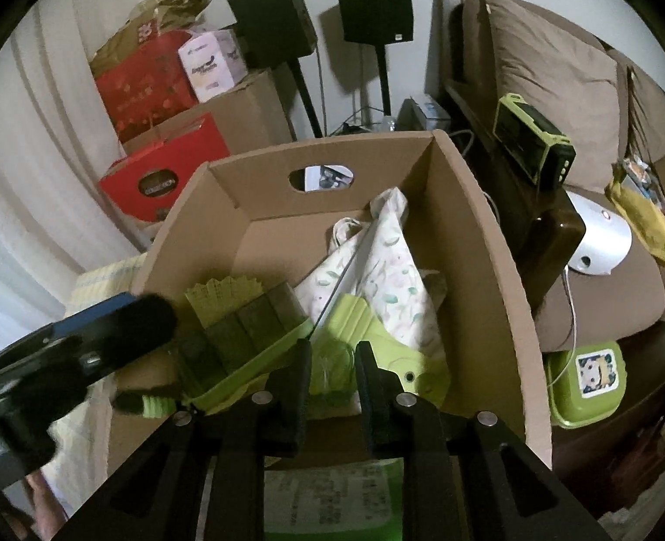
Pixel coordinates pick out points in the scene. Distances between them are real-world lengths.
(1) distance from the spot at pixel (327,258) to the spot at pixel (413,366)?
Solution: ~11.3 cm
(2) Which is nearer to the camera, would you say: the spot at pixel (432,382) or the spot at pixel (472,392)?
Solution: That would be the spot at pixel (472,392).
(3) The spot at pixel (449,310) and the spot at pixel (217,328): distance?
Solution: Around 16.5 cm, point to point.
